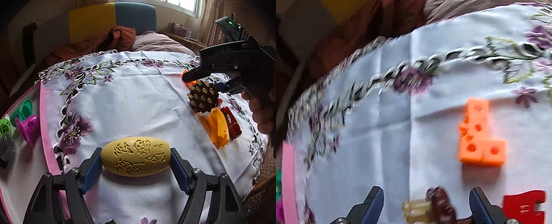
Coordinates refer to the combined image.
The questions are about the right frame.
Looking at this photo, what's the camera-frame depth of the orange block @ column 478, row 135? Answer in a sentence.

I'd say 13 cm.

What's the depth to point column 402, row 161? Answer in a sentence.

The camera is 17 cm from point column 402, row 161.

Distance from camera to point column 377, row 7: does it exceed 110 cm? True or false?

False

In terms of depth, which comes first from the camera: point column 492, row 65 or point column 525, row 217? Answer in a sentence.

The nearer one is point column 525, row 217.

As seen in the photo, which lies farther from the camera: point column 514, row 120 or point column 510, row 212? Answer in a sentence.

Point column 514, row 120 is farther.

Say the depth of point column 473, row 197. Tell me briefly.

Somewhere near 10 cm.

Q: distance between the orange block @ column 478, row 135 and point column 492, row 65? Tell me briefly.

Roughly 10 cm.

